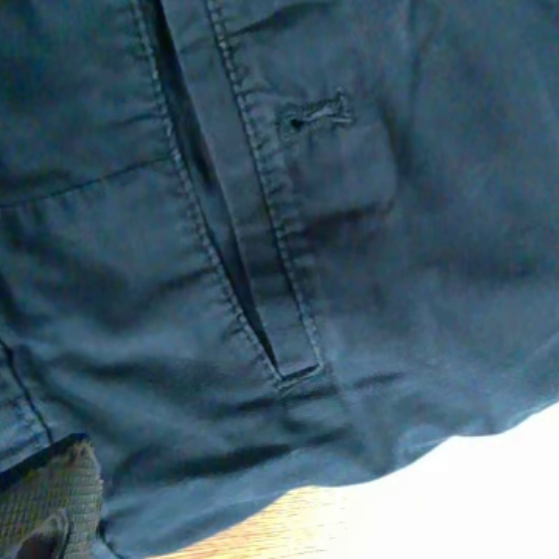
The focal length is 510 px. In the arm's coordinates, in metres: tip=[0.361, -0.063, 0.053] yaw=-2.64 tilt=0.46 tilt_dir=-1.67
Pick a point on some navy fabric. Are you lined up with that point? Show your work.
Navy fabric: pixel (269, 235)
Where the gripper would land: (289, 372)
Error right in the image ≈ -0.006 m
Error up in the image ≈ 0.043 m
Image right, in the arm's axes = (cos(yaw), sin(yaw)) = (cos(-2.64), sin(-2.64)) = (-0.877, -0.481)
Image up, in the arm's axes = (-sin(yaw), cos(yaw)) = (0.481, -0.877)
Move = error right · image right + error up · image up = -0.006 · (-0.877, -0.481) + 0.043 · (0.481, -0.877) = (0.026, -0.035) m
Target = tip + move = (0.361, -0.063) + (0.026, -0.035) = (0.387, -0.098) m
Length of the move = √(0.026² + (-0.035)²) = 0.044 m
Lined up (within 0.02 m)? 0.044 ≥ 0.02, so no
